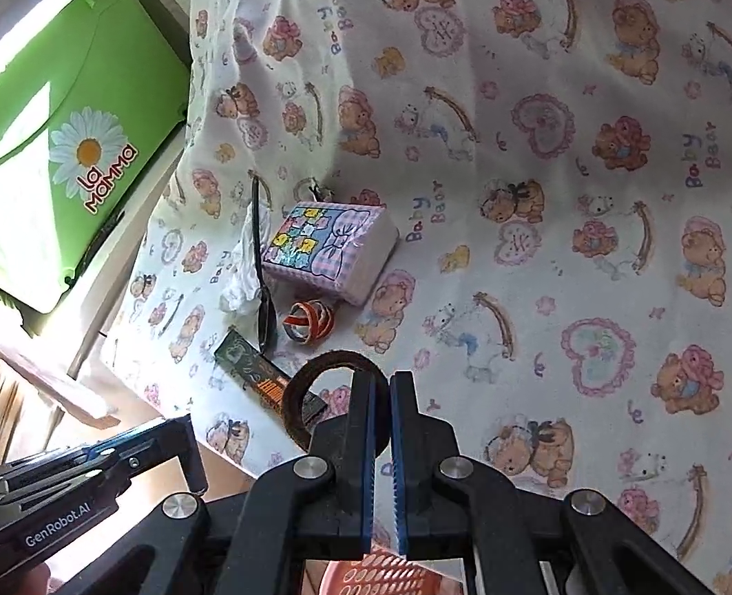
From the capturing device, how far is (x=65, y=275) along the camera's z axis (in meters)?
0.437

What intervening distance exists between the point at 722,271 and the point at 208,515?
214 millimetres

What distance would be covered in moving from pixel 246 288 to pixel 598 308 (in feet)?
0.655

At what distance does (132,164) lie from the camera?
1.573 feet

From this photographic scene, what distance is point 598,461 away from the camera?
0.458 ft

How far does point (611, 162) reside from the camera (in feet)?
0.625

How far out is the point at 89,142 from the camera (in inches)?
16.42

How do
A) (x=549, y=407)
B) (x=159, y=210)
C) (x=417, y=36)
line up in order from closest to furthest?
1. (x=549, y=407)
2. (x=417, y=36)
3. (x=159, y=210)

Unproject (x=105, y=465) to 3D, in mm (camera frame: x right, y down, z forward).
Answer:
(-115, 76, 151)

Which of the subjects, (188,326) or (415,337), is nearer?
(415,337)

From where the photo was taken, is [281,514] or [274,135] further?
[274,135]

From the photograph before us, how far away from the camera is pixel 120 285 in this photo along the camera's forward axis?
0.453 metres

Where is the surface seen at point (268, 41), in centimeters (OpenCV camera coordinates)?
(-6.4, -16.4, 23.1)

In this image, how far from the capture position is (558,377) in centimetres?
16.5

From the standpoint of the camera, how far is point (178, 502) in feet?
0.212

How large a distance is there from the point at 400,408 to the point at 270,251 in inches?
7.15

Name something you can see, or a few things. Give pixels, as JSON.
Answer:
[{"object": "thin brown ring", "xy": [306, 397]}]

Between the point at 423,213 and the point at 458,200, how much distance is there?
0.92 inches
